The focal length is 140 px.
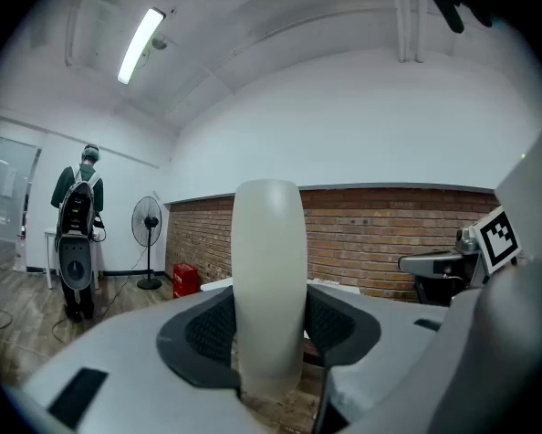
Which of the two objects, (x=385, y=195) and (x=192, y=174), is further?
(x=192, y=174)

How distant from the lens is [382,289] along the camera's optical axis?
0.70 metres

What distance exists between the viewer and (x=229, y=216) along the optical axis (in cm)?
146.1

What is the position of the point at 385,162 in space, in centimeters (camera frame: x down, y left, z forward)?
(-34.0, -70.7, 68.2)

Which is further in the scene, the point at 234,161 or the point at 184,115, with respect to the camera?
the point at 184,115

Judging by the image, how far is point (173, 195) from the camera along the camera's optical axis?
2.03 metres

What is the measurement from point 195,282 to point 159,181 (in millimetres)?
2145

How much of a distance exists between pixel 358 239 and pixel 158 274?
3280 mm

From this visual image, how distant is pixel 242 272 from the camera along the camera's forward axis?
0.08 meters

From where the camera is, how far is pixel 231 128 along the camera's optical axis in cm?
148.7

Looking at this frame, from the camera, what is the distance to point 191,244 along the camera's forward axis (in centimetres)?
180.0

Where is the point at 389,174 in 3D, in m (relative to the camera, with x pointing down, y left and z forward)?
(-0.261, -0.711, 0.669)

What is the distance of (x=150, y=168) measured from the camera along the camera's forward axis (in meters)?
2.07

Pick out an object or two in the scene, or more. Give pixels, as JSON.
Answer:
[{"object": "person", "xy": [98, 193]}]

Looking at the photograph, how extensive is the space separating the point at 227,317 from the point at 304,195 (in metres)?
1.08

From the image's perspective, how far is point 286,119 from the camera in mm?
1095

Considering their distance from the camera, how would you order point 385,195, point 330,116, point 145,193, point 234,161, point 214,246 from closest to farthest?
point 385,195
point 330,116
point 234,161
point 214,246
point 145,193

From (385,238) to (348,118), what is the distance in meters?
0.89
